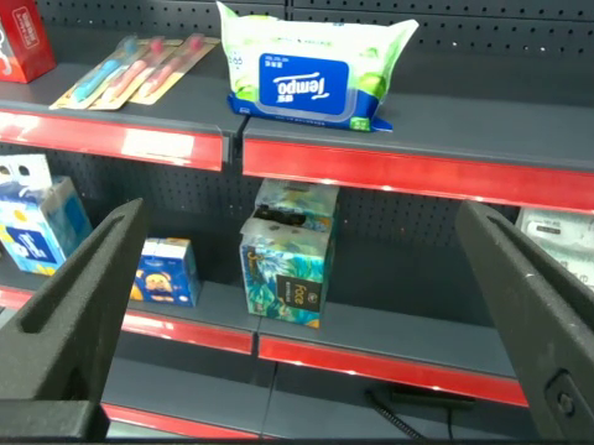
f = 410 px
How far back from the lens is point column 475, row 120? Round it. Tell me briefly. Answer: 47 cm from the camera.
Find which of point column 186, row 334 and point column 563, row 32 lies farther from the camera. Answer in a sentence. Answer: Point column 186, row 334 lies farther out.
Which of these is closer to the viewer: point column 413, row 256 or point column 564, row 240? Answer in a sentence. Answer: Point column 564, row 240 sits closer.
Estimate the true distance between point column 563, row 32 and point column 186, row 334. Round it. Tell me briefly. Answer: About 74 cm apart.
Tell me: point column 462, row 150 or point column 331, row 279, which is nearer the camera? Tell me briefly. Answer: Looks like point column 462, row 150.
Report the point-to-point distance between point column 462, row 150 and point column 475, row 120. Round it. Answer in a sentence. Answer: I'd say 8 cm.
